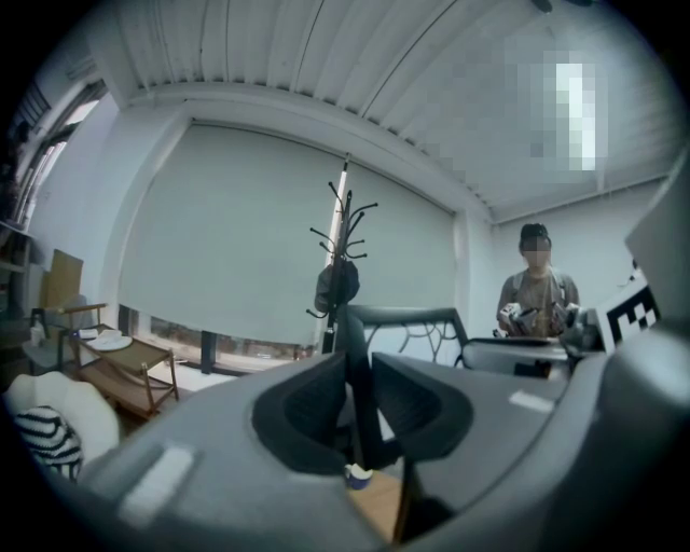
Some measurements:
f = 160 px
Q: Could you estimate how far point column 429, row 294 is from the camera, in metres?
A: It's roughly 1.64m from the lens.
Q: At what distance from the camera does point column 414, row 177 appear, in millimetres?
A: Around 1609mm.
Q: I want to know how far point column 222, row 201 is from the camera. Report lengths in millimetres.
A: 943mm from the camera.
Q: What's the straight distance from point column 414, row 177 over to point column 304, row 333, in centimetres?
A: It's about 191cm.
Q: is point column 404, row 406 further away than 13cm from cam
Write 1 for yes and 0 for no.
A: 0
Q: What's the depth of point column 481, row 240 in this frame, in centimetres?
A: I'd estimate 197cm.
